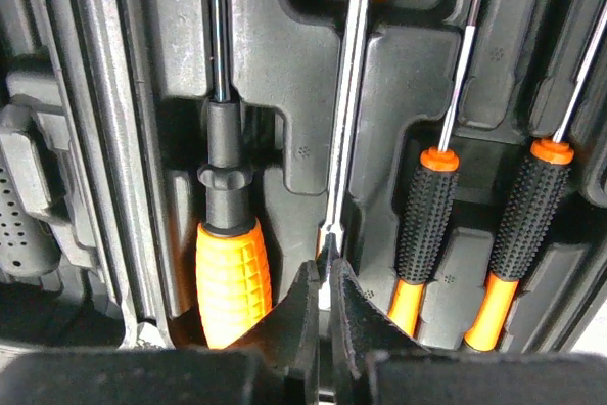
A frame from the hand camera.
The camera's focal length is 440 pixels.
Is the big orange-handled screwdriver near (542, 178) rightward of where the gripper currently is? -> Yes.
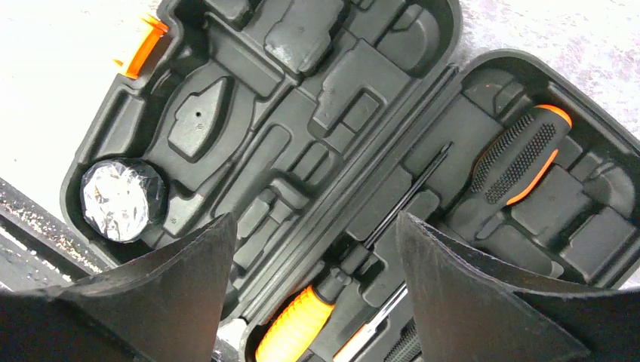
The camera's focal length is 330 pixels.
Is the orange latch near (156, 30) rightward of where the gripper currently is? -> No.
